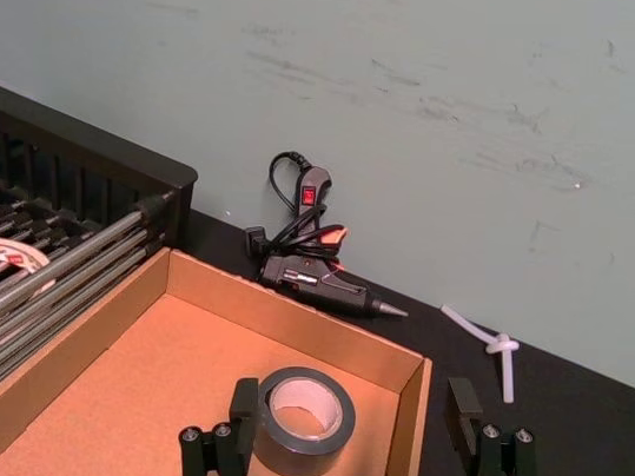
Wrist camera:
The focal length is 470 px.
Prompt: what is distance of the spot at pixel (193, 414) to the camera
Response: Somewhere near 27.1 centimeters.

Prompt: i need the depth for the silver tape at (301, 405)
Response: 29.1 centimeters from the camera.

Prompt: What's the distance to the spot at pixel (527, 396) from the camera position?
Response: 35.2 centimeters.

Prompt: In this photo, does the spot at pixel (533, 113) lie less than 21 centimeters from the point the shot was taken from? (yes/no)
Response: no

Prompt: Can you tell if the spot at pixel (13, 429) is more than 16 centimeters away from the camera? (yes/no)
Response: yes

